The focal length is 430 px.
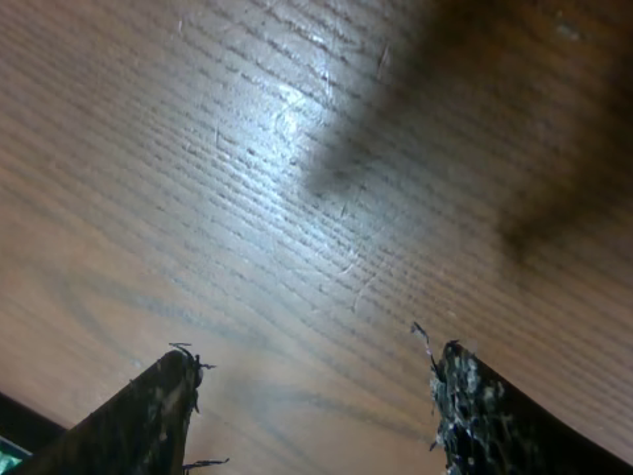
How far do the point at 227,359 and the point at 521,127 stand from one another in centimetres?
13.4

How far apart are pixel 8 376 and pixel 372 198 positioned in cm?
26.7

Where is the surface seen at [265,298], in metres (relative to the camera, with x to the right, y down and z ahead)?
(-0.017, 0.020, 0.143)

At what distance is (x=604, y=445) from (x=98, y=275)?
185mm

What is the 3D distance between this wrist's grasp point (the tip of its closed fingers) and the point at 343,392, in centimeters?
7.1

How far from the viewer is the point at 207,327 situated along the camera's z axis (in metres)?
0.162

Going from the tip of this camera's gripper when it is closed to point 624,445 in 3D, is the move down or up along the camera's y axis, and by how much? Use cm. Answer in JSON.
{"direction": "down", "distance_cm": 3.0}

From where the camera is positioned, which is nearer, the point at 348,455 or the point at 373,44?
the point at 373,44

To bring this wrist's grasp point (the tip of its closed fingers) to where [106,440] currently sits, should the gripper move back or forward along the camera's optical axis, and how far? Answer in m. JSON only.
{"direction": "back", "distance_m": 0.036}

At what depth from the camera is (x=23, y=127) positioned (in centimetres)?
12.9

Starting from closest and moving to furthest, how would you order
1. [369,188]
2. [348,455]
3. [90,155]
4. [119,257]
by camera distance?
[369,188] < [90,155] < [119,257] < [348,455]

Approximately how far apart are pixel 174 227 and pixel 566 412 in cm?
13.5

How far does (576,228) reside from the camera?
98 millimetres

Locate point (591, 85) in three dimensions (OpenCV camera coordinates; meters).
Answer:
(0.052, -0.029, 0.081)

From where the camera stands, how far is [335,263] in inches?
4.91

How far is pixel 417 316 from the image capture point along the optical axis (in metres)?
0.128

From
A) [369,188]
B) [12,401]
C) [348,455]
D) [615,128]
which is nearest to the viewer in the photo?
[615,128]

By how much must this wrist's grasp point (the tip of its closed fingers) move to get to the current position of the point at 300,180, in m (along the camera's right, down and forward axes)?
(-0.002, -0.049, 0.017)

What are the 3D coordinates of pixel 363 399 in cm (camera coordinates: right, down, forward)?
(1.7, 6.0, 15.9)

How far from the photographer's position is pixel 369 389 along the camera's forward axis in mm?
155

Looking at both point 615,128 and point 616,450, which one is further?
point 616,450

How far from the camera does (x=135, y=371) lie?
201 millimetres

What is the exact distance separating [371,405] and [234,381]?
5.8 centimetres

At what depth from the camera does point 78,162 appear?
13.2 centimetres

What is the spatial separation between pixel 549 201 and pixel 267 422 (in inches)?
5.94

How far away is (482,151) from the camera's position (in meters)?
0.094

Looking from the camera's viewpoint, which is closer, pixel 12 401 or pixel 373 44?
pixel 373 44
